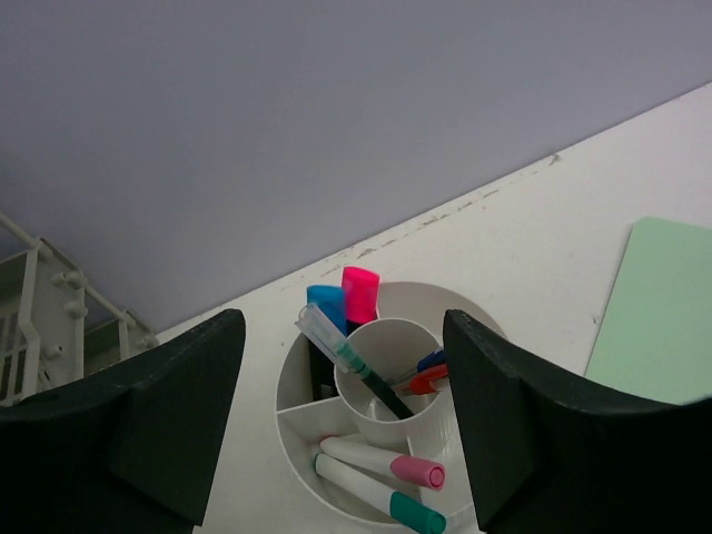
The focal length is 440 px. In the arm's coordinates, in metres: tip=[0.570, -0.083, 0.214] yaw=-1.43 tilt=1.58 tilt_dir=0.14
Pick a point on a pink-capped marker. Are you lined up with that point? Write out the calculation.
Pink-capped marker: pixel (384, 463)
Spot straight below the gripper: (386, 424)
Error right in the picture ≈ -0.006 m
Error up in the picture ≈ -0.010 m
Picture right, in the arm's axes = (cos(yaw), sin(yaw)) = (cos(-1.43), sin(-1.43)) = (0.140, -0.990)
Picture up, in the arm's axes = (-sin(yaw), cos(yaw)) = (0.990, 0.140)
Move = error right × picture right + error up × picture up = -0.006 × (0.140, -0.990) + (-0.010) × (0.990, 0.140) = (-0.011, 0.005) m
Target = tip + move = (0.570, -0.083) + (-0.011, 0.005) = (0.559, -0.078) m
Distance to move = √((-0.011)² + 0.005²) = 0.012 m
Lined up (within 0.02 m)? 0.012 < 0.02, so yes
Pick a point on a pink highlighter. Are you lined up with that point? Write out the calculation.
Pink highlighter: pixel (359, 292)
Spot straight below the gripper: (386, 424)
Error right in the picture ≈ -0.013 m
Error up in the picture ≈ 0.082 m
Picture right, in the arm's axes = (cos(yaw), sin(yaw)) = (cos(-1.43), sin(-1.43)) = (0.140, -0.990)
Picture up, in the arm's axes = (-sin(yaw), cos(yaw)) = (0.990, 0.140)
Move = error right × picture right + error up × picture up = -0.013 × (0.140, -0.990) + 0.082 × (0.990, 0.140) = (0.079, 0.024) m
Target = tip + move = (0.570, -0.083) + (0.079, 0.024) = (0.649, -0.059) m
Distance to move = √(0.079² + 0.024²) = 0.083 m
Lined up (within 0.02 m)? 0.083 ≥ 0.02, so no
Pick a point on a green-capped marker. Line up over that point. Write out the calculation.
Green-capped marker: pixel (377, 501)
Spot straight below the gripper: (386, 424)
Error right in the picture ≈ -0.010 m
Error up in the picture ≈ -0.031 m
Picture right, in the arm's axes = (cos(yaw), sin(yaw)) = (cos(-1.43), sin(-1.43)) = (0.140, -0.990)
Picture up, in the arm's axes = (-sin(yaw), cos(yaw)) = (0.990, 0.140)
Move = error right × picture right + error up × picture up = -0.010 × (0.140, -0.990) + (-0.031) × (0.990, 0.140) = (-0.032, 0.006) m
Target = tip + move = (0.570, -0.083) + (-0.032, 0.006) = (0.538, -0.077) m
Distance to move = √((-0.032)² + 0.006²) = 0.033 m
Lined up already (within 0.02 m)? 0.033 ≥ 0.02, so no
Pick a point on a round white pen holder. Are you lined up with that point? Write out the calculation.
Round white pen holder: pixel (429, 292)
Spot straight below the gripper: (386, 424)
Error right in the picture ≈ 0.030 m
Error up in the picture ≈ 0.094 m
Picture right, in the arm's axes = (cos(yaw), sin(yaw)) = (cos(-1.43), sin(-1.43)) = (0.140, -0.990)
Picture up, in the arm's axes = (-sin(yaw), cos(yaw)) = (0.990, 0.140)
Move = error right × picture right + error up × picture up = 0.030 × (0.140, -0.990) + 0.094 × (0.990, 0.140) = (0.097, -0.017) m
Target = tip + move = (0.570, -0.083) + (0.097, -0.017) = (0.667, -0.100) m
Distance to move = √(0.097² + (-0.017)²) = 0.098 m
Lined up (within 0.02 m)? 0.098 ≥ 0.02, so no
